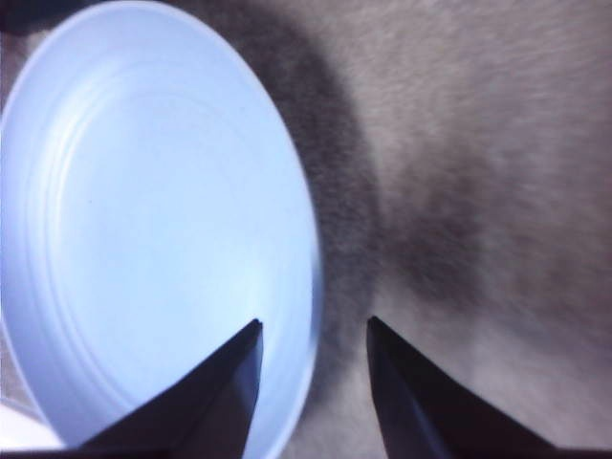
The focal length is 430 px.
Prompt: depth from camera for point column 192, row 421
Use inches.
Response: ~3 inches

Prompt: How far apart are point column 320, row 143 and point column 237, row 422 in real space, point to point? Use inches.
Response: ~4 inches

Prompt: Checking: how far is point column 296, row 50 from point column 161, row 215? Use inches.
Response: ~4 inches

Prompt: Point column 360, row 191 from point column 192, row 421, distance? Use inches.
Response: ~4 inches

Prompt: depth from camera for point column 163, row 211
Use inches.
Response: ~7 inches

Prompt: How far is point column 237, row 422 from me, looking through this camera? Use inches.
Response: ~4 inches

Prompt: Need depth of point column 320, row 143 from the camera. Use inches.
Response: ~6 inches

